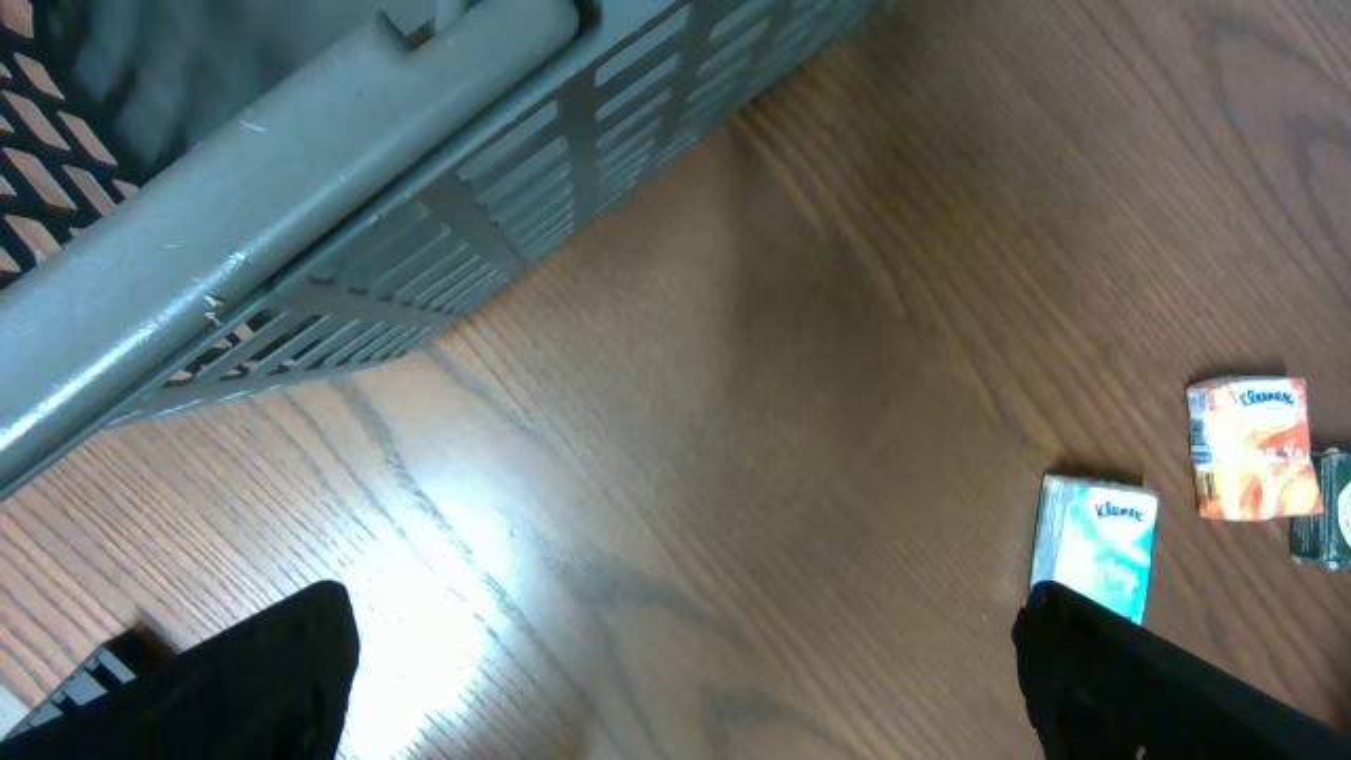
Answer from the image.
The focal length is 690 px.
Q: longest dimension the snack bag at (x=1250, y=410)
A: 0.074m
